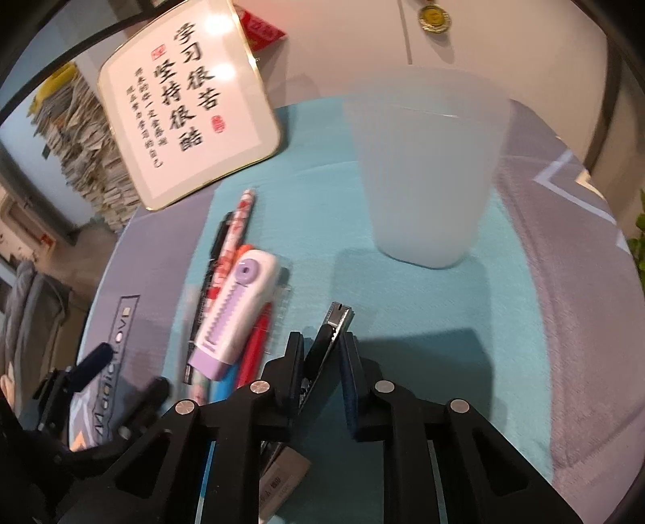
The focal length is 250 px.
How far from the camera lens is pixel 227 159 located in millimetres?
228

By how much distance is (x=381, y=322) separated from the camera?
5.10 inches

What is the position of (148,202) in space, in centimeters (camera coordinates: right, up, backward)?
(-21.3, 9.0, -24.4)

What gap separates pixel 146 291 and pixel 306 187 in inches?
6.95

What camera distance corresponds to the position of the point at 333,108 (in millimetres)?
268

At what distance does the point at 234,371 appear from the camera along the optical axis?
0.412 ft

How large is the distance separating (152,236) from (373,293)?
9.62 inches

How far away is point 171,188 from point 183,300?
0.152m

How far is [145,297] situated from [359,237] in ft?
0.638

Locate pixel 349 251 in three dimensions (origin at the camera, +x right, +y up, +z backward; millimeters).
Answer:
(19, 15, -157)

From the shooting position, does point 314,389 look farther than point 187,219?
No

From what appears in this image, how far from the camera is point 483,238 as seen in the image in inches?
5.33

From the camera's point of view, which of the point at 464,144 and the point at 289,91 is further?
the point at 289,91

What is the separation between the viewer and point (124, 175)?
748 mm

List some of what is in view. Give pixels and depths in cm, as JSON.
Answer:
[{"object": "frosted plastic cup", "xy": [423, 173], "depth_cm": 8.5}]

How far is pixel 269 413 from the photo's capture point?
2.72 inches

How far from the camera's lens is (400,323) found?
12.6cm
